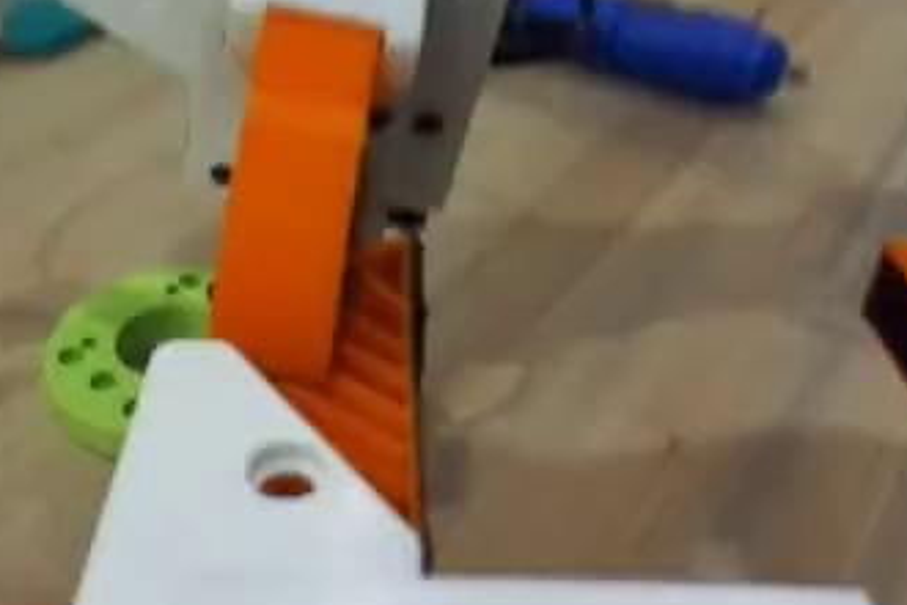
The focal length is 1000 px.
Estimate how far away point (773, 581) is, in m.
0.330
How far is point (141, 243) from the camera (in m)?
0.456
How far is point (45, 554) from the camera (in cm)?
32.7
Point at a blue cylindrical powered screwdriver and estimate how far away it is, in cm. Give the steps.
Location: (699, 53)
Edges: (643, 82), (659, 4)
Size in the image = sqrt((659 - 643)^2 + (82 - 4)^2) = 80 px
Actual size: about 4.5 cm
Distance from the camera = focal length * actual size / size in the image = 1000 * 4.5 / 80 = 56.2 cm
